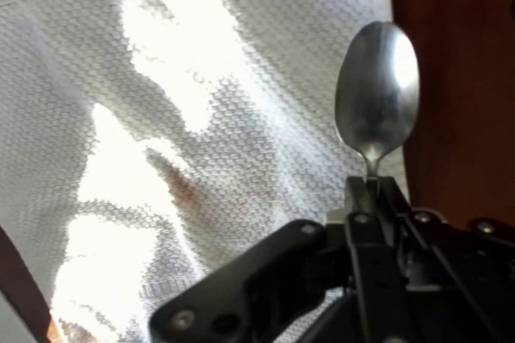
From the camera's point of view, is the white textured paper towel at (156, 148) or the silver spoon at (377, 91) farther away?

the white textured paper towel

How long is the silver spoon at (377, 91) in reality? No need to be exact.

around 6 cm

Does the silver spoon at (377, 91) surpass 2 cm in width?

yes

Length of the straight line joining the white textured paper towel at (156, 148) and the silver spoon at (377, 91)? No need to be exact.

around 15 cm

